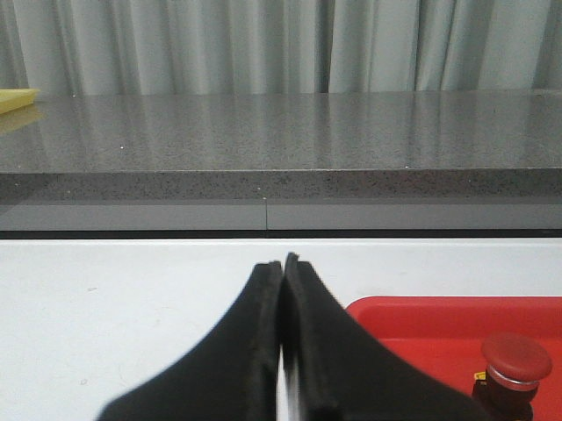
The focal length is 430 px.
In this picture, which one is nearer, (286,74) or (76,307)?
(76,307)

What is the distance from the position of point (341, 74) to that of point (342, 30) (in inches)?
4.05

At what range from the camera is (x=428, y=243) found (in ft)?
1.810

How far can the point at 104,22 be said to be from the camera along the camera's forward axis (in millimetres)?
1092

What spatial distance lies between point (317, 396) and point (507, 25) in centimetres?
121.5

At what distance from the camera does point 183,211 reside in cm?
57.5

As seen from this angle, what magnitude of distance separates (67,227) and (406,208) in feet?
1.501

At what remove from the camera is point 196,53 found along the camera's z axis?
107.3 centimetres

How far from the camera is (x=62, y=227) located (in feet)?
1.953

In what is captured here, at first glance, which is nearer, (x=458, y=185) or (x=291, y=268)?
(x=291, y=268)

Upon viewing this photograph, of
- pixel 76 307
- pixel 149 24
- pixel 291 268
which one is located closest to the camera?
pixel 291 268

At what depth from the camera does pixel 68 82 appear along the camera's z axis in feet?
3.812

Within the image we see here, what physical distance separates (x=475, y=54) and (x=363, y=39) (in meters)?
0.285

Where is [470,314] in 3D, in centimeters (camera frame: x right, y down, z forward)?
(16.5, 10.8, 38.0)

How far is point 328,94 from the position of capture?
108.8 centimetres

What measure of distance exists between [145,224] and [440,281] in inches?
14.99

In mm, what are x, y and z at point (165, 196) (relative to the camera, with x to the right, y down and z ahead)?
(-151, 8, 561)

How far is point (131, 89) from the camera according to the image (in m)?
1.153

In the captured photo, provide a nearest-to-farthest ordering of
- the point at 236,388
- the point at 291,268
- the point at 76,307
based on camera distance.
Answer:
1. the point at 236,388
2. the point at 291,268
3. the point at 76,307

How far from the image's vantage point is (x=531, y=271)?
483 mm

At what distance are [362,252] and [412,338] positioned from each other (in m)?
0.162

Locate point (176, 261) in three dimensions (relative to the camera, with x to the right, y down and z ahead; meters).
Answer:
(-0.128, 0.086, 0.526)
